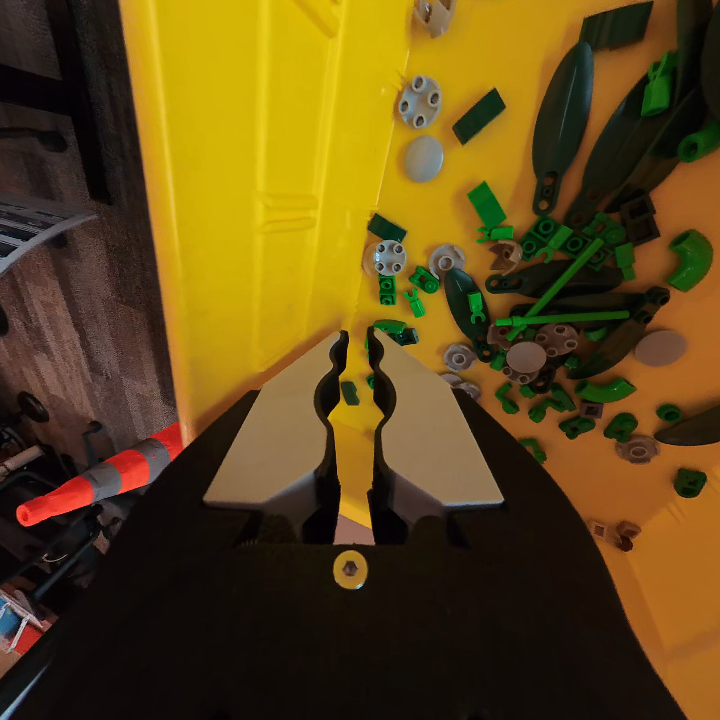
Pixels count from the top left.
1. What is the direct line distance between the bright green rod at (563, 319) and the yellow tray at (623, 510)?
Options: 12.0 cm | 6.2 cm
12.0 cm
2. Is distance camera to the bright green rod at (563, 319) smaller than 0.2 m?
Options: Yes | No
Yes
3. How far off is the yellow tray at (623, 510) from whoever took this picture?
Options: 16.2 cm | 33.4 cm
16.2 cm
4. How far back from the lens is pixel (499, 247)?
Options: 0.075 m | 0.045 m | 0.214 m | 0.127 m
0.127 m
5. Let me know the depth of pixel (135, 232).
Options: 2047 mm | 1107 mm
1107 mm
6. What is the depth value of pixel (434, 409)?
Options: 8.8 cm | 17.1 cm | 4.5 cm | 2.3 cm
8.8 cm
